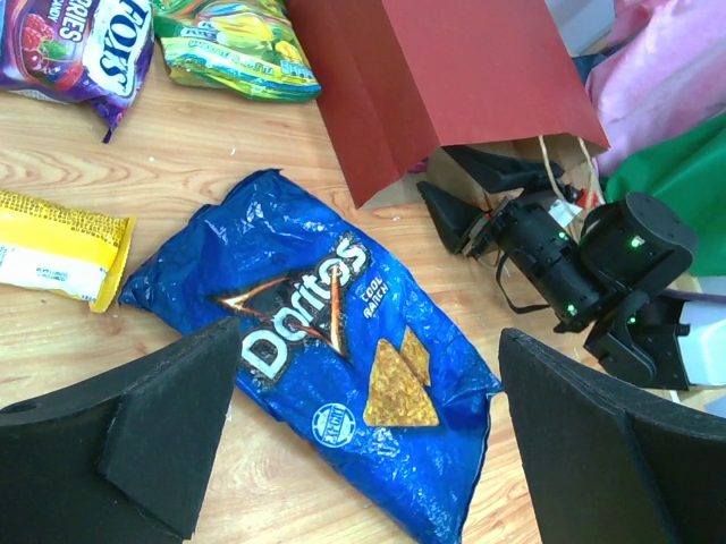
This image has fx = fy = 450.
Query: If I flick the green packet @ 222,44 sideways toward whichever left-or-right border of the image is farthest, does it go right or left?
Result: right
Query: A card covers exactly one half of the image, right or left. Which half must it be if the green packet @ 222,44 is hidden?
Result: left
